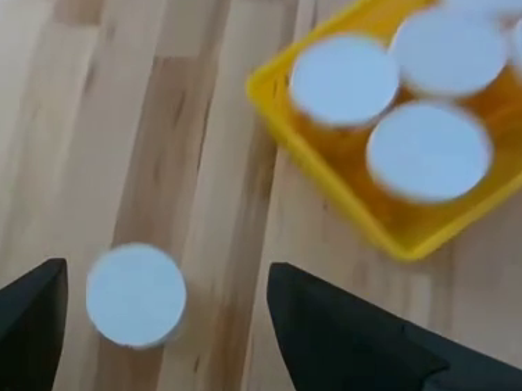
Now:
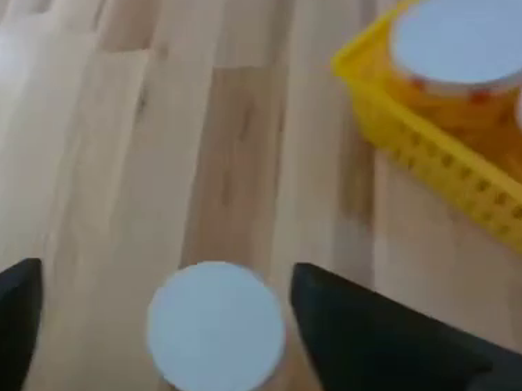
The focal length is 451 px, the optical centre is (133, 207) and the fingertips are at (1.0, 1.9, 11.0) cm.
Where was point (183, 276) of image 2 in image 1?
[116, 256]
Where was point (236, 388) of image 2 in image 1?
[151, 339]
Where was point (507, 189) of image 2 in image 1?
[350, 207]
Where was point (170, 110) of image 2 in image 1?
[113, 91]
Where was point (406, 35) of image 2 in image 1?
[301, 72]
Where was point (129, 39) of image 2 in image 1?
[81, 12]
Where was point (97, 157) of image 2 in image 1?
[47, 129]
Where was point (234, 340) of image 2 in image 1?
[151, 307]
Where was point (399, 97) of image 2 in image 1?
[291, 121]
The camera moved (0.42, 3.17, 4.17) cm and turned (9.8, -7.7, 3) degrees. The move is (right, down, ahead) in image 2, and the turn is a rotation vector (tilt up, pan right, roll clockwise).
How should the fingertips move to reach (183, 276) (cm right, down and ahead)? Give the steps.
Match in image 1: (116, 256)
Lens distortion: small
Corrected for the turn = (116, 256) rotated by (-9.8, 7.7, -3) degrees = (182, 336)
Shift in y = 336 - 276 = 60 px
Pixels from centre = 336 - 207 = 129 px
Depth = (focal length * move down - pixels from centre * move ahead) / shift = (451 * 3.17 - 129 * 4.17) / 60 = (1429.67 - 537.93) / 60 = 891.74 / 60 = 14.9 cm
Right of the camera = (x - centre x) * depth / focal length = (183 - 133) * 14.9 / 451 = 1.7 cm
Down from the camera = (y - centre y) * depth / focal length = (276 - 207) * 14.9 / 451 = 2.3 cm
From the fingertips = (right, down, depth) - fingertips = (1.7, 2.3, 14.9) - (1.0, 1.9, 11.0) = (0.7, 0.4, 3.9) cm
Would closing now pinch that exact spot? no
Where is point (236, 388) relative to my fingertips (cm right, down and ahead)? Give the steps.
Match in image 1: (151, 339)
Lens distortion: small
Corrected for the turn = (151, 339) rotated by (-9.8, 7.7, -3) degrees = (226, 428)
Shift in y = 428 - 388 = 40 px
Pixels from centre = 428 - 207 = 221 px
Depth = (focal length * move down - pixels from centre * move ahead) / shift = (451 * 3.17 - 221 * 4.17) / 40 = (1429.67 - 921.57) / 40 = 508.1 / 40 = 12.7 cm
Right of the camera = (x - centre x) * depth / focal length = (236 - 133) * 12.7 / 451 = 2.9 cm
Down from the camera = (y - centre y) * depth / focal length = (388 - 207) * 12.7 / 451 = 5.1 cm
From the fingertips = (right, down, depth) - fingertips = (2.9, 5.1, 12.7) - (1.0, 1.9, 11.0) = (1.9, 3.2, 1.7) cm
Would closing now pinch that exact spot? no
